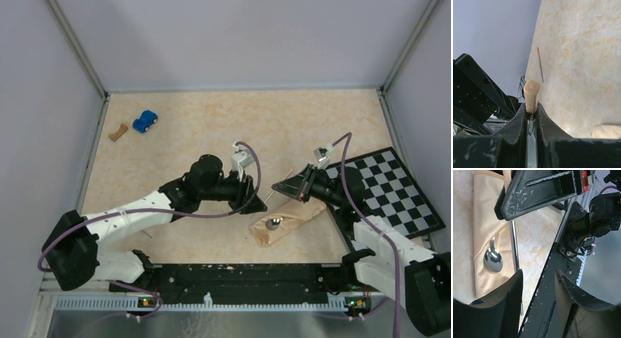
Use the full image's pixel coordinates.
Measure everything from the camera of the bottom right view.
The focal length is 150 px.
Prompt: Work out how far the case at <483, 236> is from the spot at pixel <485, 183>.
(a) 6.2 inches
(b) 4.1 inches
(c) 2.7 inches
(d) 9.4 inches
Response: b

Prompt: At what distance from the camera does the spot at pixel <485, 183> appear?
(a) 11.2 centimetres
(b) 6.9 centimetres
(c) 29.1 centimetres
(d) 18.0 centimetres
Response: c

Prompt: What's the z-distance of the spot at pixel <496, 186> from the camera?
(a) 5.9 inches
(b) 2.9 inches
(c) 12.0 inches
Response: c

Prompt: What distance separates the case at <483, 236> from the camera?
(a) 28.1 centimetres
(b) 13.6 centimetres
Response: a

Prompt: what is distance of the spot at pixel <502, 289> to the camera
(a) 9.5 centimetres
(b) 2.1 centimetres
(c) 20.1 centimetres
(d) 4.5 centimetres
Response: a

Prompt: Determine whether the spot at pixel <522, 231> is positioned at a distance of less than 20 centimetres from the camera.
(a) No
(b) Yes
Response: a

